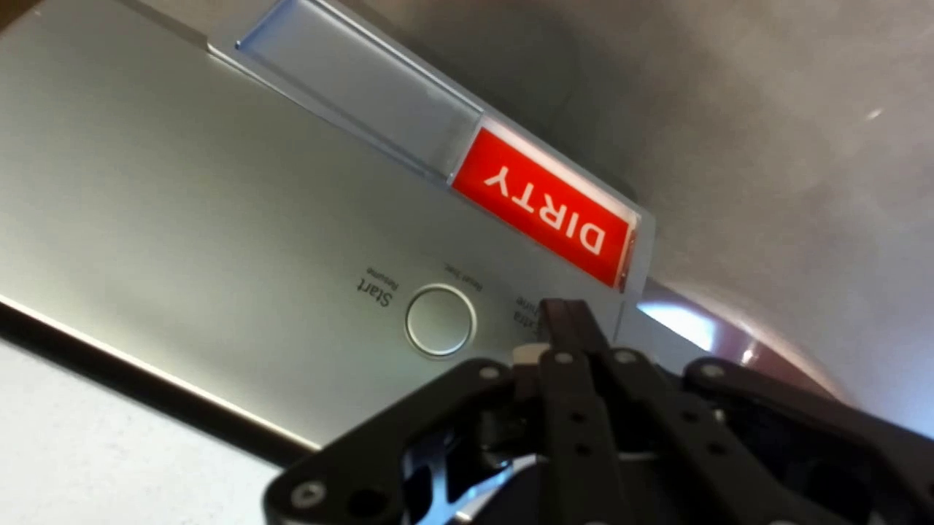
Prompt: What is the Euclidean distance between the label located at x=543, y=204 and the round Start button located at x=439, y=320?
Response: Approximately 7.1 cm.

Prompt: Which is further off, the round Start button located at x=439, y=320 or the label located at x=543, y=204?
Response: The label is further away.

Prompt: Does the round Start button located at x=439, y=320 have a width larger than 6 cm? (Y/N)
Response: N

